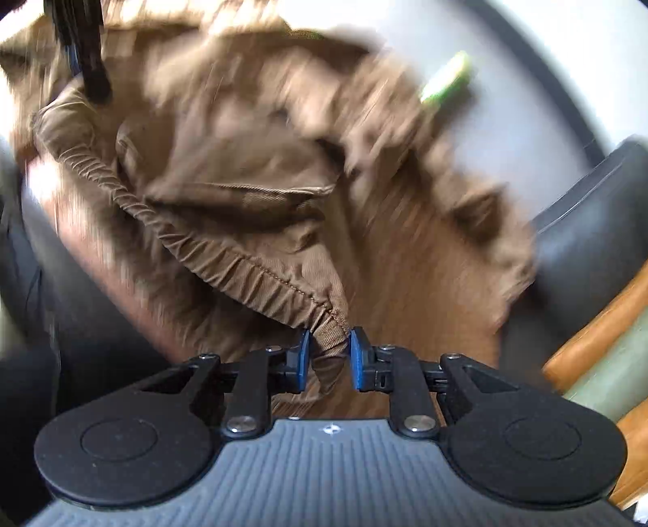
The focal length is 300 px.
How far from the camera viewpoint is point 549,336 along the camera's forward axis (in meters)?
0.55

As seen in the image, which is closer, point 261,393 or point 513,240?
point 261,393

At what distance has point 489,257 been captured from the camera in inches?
17.25

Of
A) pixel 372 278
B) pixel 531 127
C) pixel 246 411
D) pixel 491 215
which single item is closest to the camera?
pixel 246 411

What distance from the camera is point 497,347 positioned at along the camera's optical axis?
16.02 inches

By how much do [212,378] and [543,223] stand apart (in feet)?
2.70

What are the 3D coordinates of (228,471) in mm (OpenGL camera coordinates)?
(-16, -35, -40)

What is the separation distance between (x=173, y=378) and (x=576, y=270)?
2.446ft

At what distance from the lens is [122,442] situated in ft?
0.13

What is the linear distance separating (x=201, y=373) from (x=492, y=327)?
1.512ft

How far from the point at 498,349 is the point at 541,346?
26.1 centimetres

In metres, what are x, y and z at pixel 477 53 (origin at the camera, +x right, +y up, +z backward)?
(0.372, 0.516, -0.522)

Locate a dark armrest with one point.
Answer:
[587,227]

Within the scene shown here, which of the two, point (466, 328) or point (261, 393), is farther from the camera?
point (466, 328)

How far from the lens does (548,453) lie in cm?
3.6

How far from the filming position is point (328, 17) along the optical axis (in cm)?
58.4

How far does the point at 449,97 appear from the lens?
60.9cm

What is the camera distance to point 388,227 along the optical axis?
338mm
